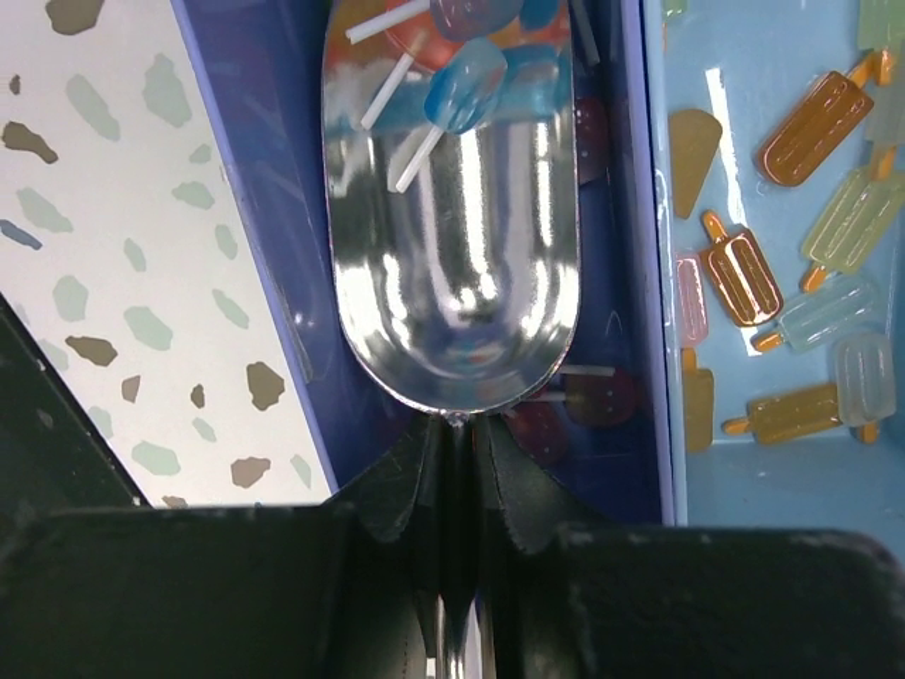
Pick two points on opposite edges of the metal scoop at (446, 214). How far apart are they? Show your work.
True size ≈ 5.6 cm
Endpoints: (330, 219), (576, 209)
Size in pixels = √((576 − 330)² + (219 − 209)²) = 246 px
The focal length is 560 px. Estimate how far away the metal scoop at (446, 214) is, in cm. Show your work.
Depth = focal length × true size ÷ size in pixels = 560 × 5.6 ÷ 246 = 12.7 cm
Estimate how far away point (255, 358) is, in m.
0.199
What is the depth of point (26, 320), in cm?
20.8
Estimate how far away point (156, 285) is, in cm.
19.4
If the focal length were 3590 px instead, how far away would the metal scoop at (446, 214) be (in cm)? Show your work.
Depth = focal length × true size ÷ size in pixels = 3590 × 5.6 ÷ 246 = 81.7 cm
